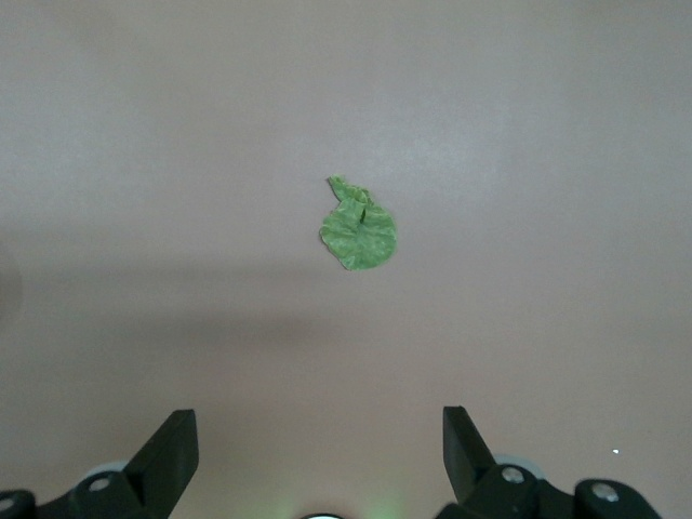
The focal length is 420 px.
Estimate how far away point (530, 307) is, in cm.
64.8
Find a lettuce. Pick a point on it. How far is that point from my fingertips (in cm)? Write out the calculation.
Where the fingertips would meet: pixel (321, 413), depth ≈ 16.4 cm
Lettuce: pixel (358, 226), depth ≈ 62.9 cm
Ahead = object depth - fingertip depth = 62.9 - 16.4 = 46.5 cm
Right of the fingertips ≈ 2.5 cm
Down from the fingertips ≈ -11.2 cm
Straight-line distance = √(ahead² + right² + down²) = √(46.5² + 2.5² + (-11.2)²) = 47.9 cm
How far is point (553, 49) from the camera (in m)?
0.590
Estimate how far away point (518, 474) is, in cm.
10.3
